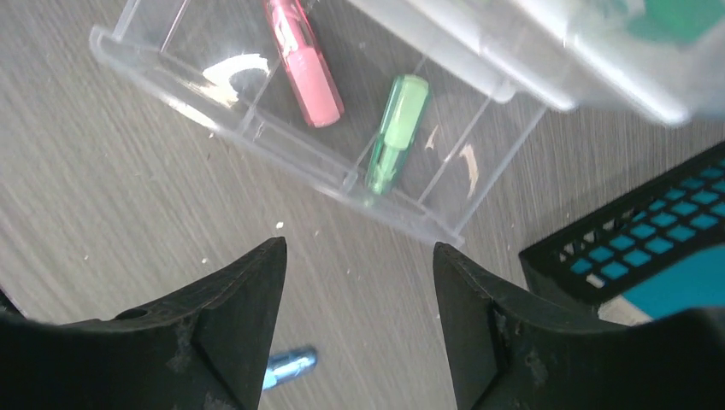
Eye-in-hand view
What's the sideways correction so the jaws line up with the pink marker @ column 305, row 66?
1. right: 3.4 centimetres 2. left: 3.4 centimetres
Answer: 2. left: 3.4 centimetres
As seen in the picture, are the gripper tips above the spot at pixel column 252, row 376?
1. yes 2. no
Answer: 1. yes
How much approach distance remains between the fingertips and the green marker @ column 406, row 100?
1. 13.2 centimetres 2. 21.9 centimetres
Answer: 1. 13.2 centimetres
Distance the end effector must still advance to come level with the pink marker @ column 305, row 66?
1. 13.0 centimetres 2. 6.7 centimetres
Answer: 1. 13.0 centimetres
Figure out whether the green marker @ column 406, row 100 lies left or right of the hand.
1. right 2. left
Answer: 1. right
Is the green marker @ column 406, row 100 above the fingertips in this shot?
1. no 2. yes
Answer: 2. yes
